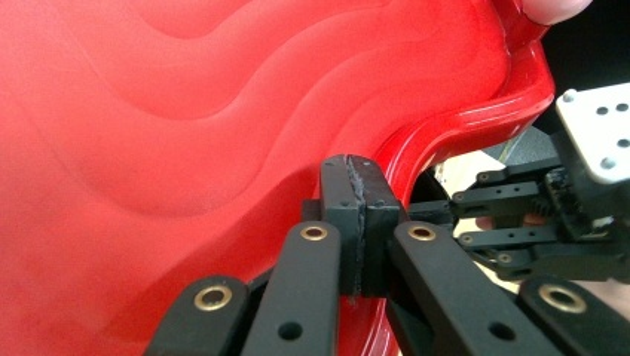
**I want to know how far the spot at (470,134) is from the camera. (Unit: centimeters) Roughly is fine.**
14 cm

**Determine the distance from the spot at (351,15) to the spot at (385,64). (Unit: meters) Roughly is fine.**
0.03 m

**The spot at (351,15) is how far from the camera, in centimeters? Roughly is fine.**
16 cm

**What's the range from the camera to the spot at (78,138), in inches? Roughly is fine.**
4 in

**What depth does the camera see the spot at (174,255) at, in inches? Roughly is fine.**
4 in

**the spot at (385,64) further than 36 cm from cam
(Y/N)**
N

